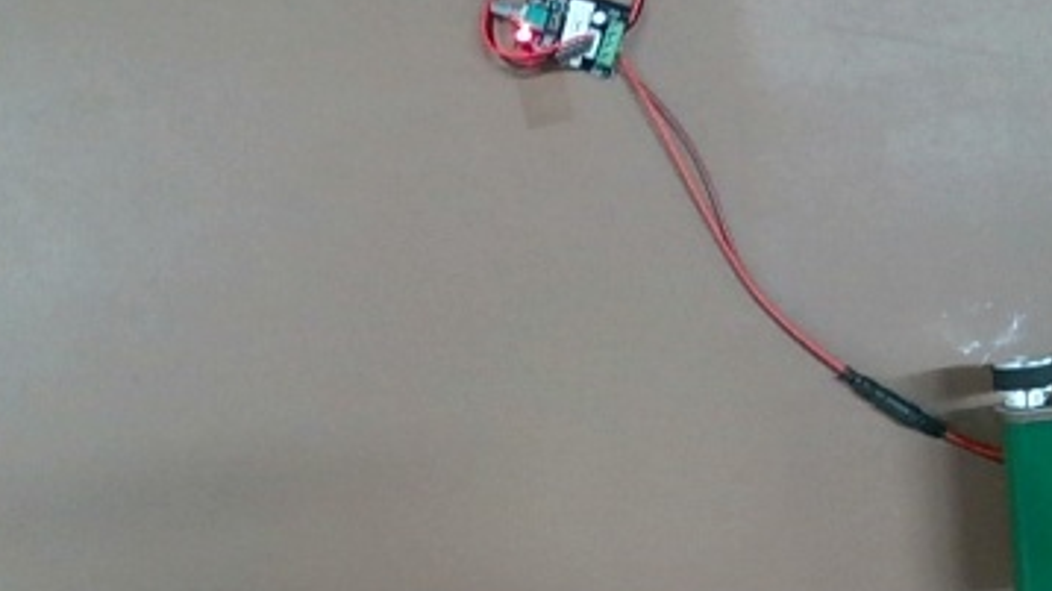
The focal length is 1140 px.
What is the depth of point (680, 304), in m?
0.569
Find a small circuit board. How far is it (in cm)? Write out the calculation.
Position in the image: (574, 19)
Edge pixels: (525, 13), (620, 44)
Size in pixels = √((620 - 525)² + (44 - 13)²) = 100 px
True size ≈ 4.8 cm
Distance from the camera = focal length · true size / size in pixels = 1140 · 4.8 / 100 = 54.7 cm
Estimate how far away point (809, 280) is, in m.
0.565
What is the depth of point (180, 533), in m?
0.592
